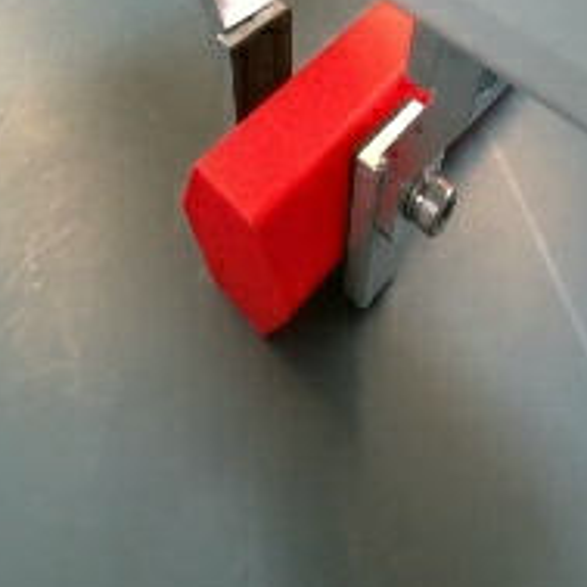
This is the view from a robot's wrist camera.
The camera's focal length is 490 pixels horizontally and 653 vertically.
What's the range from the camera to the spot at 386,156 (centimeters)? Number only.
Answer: 11.7
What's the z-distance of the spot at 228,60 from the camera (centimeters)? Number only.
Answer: 14.4
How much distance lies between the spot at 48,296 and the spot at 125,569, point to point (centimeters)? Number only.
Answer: 6.8
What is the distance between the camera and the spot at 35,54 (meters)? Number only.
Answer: 0.197
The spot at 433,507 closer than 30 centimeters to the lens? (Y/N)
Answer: Y
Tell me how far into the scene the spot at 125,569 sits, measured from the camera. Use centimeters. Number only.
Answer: 11.1
